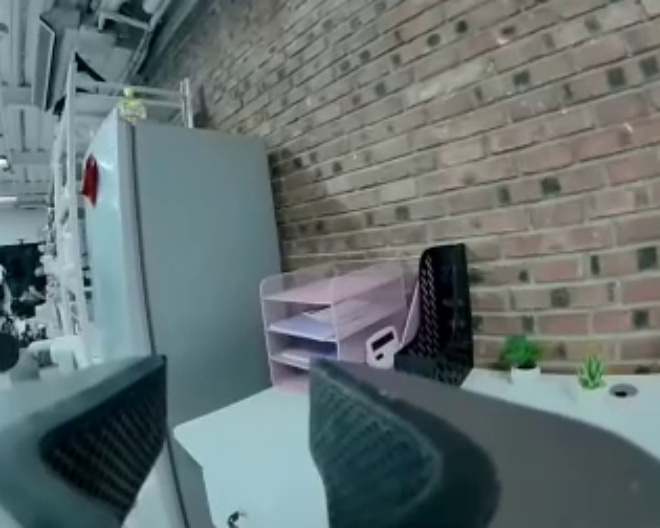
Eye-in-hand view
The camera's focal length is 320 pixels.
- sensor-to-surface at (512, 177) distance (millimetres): 680
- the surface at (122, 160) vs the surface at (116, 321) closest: surface at (122, 160)
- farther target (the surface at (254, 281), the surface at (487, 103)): surface at (254, 281)
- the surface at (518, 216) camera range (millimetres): 690
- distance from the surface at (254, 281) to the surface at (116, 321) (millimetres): 436
